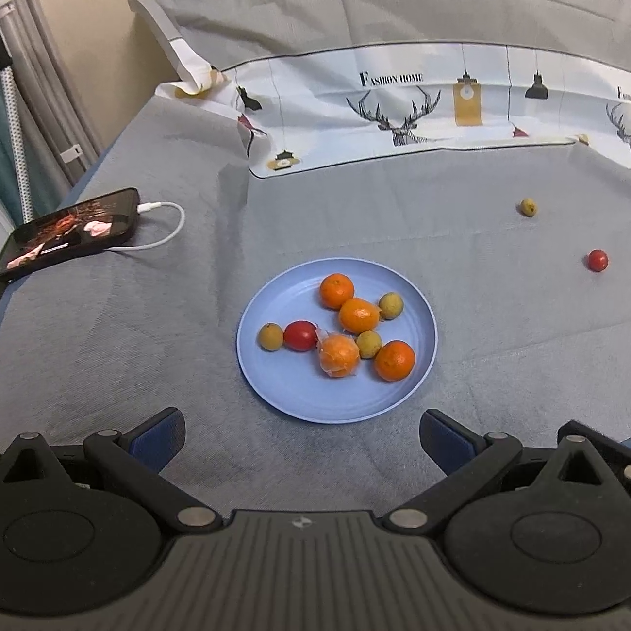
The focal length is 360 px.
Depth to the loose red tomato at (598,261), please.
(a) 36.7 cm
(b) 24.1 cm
a
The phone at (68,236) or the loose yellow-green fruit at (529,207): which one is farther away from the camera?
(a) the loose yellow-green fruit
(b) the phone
a
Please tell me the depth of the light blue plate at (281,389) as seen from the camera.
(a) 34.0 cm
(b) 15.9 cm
a
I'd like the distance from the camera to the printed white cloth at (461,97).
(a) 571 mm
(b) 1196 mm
a
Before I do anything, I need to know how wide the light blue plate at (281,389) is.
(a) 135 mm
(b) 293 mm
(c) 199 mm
c
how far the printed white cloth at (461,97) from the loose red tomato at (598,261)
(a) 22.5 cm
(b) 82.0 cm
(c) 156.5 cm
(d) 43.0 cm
d
